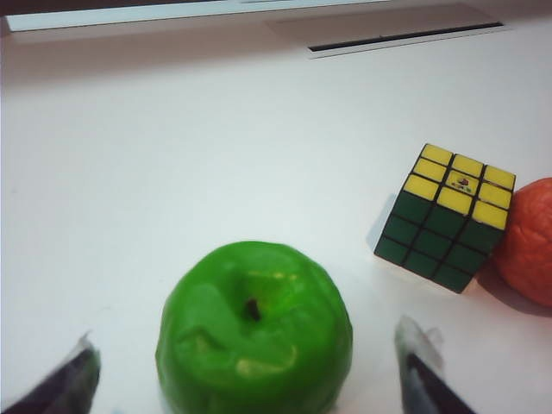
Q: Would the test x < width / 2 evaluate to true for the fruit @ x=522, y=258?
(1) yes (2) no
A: (2) no
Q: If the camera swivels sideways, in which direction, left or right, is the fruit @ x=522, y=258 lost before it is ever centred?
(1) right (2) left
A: (2) left
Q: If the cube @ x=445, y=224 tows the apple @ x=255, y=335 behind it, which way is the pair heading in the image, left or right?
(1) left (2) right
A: (2) right
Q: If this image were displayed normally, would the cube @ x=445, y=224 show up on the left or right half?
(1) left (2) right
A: (2) right
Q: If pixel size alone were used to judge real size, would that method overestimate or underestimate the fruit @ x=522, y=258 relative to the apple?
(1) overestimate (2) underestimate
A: (2) underestimate
